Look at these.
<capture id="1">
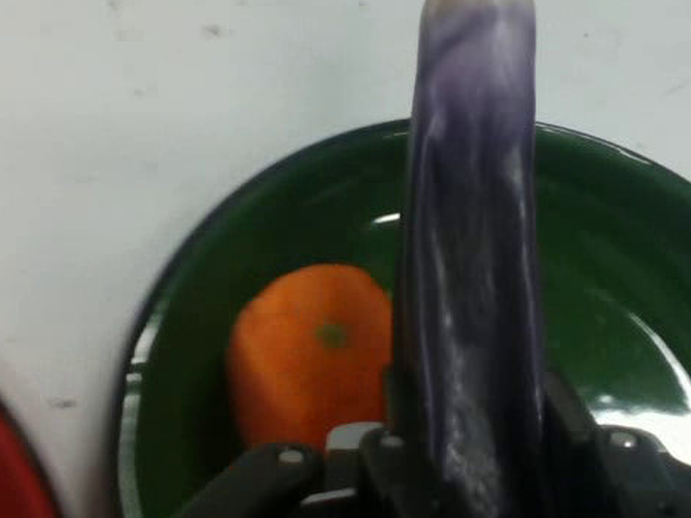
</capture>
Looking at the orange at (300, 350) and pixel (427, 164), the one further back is the orange at (300, 350).
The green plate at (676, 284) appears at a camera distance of thirty centimetres.
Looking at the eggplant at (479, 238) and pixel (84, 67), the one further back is pixel (84, 67).
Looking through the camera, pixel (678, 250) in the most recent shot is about thirty centimetres away.
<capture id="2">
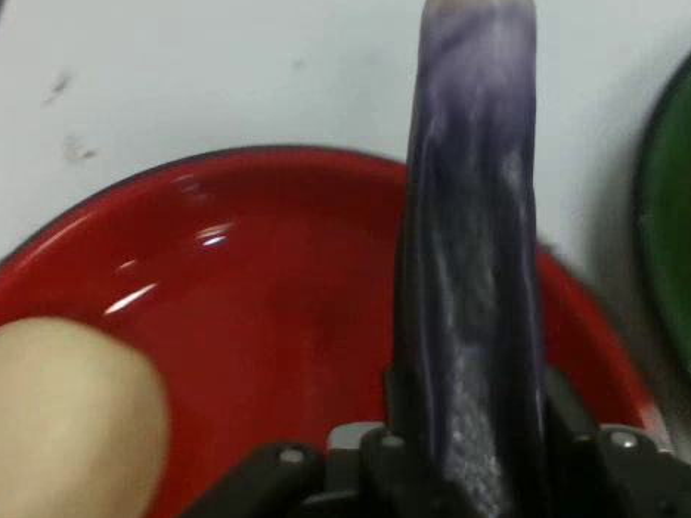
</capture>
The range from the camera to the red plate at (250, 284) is thirty-two centimetres.
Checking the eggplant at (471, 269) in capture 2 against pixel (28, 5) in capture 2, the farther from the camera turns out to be pixel (28, 5) in capture 2.
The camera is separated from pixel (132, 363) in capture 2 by twenty-seven centimetres.
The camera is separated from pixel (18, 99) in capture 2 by thirty-eight centimetres.
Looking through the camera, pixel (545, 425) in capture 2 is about sixteen centimetres away.
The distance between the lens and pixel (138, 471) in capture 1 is twenty-five centimetres.
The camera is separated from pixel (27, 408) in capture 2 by twenty-five centimetres.
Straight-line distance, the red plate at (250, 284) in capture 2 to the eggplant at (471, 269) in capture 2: seventeen centimetres.
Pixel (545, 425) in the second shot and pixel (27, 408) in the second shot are fifteen centimetres apart.
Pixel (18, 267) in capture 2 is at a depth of thirty centimetres.
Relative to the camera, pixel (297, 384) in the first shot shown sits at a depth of twenty-five centimetres.
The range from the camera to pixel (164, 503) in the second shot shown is thirty centimetres.
